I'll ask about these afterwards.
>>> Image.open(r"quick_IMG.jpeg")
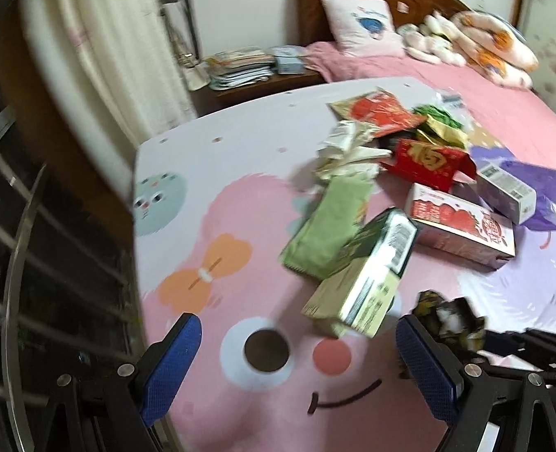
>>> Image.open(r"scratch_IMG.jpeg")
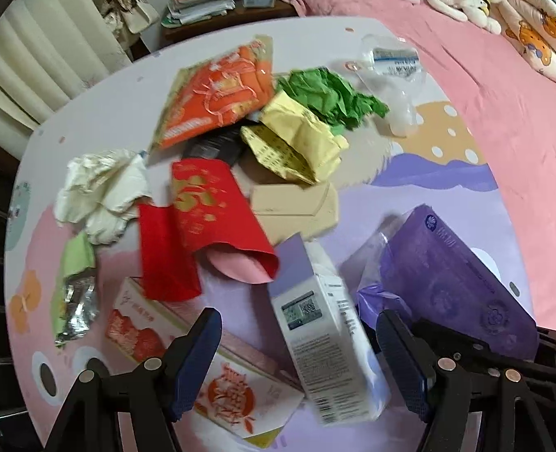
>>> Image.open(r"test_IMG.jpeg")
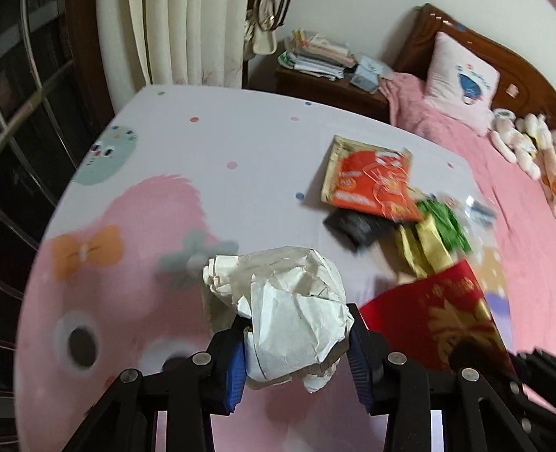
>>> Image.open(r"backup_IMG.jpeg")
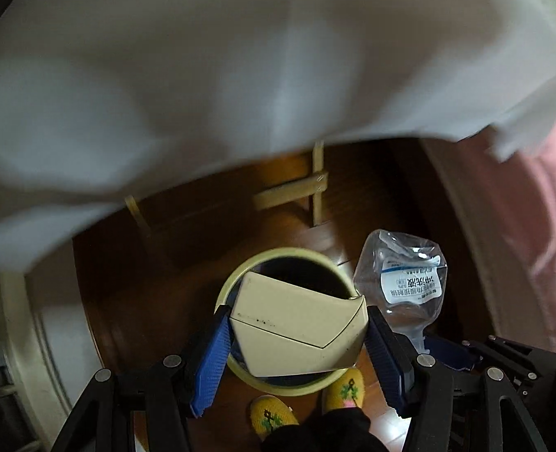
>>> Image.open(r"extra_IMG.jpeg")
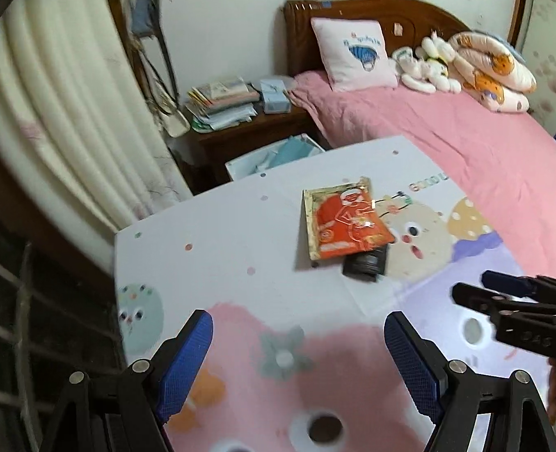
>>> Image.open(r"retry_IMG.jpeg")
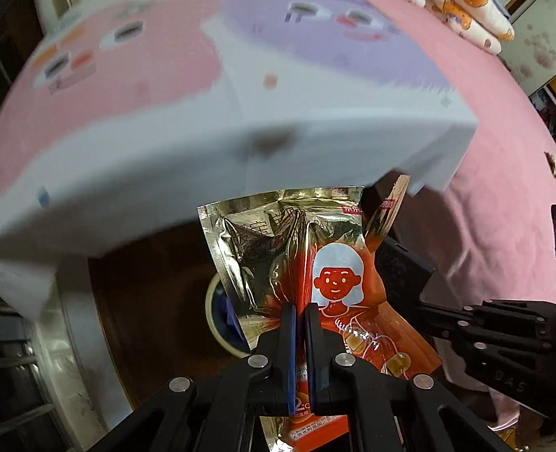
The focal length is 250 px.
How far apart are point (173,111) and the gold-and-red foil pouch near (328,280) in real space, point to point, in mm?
155
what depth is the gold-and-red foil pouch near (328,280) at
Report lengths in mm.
136
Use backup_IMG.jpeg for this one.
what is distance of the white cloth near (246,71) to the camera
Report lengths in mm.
81
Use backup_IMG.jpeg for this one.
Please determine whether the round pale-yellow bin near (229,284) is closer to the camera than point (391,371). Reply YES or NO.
NO.
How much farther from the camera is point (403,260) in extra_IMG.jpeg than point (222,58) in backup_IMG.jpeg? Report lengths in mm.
308
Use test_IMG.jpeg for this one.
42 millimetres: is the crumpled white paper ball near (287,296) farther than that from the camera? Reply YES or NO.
YES.
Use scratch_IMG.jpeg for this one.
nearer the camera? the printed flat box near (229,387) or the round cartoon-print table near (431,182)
printed flat box
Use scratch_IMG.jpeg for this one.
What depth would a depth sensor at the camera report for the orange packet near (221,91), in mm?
206
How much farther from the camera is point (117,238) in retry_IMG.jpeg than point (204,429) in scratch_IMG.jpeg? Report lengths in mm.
71
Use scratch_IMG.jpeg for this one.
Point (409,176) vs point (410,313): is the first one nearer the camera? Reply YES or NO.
NO.
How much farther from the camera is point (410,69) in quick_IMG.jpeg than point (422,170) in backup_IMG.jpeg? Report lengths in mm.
345
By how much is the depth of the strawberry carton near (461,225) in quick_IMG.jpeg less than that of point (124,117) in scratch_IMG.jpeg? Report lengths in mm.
53
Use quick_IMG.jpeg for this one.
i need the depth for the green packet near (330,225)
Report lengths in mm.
238
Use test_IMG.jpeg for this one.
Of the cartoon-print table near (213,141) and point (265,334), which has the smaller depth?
point (265,334)
